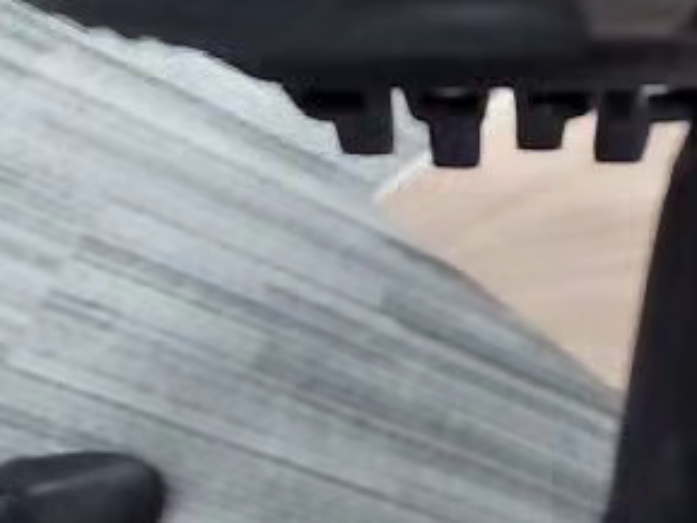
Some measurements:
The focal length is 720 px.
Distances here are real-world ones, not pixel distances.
direct distance the spot at pixel 408,488–the spot at pixel 464,290 - 7 inches
the spot at pixel 177,292 to the spot at pixel 488,454 straight line - 12 inches
the spot at pixel 464,290 depth estimate - 27 inches
3D distance between the spot at pixel 563,384 and the spot at pixel 172,83 - 18 inches
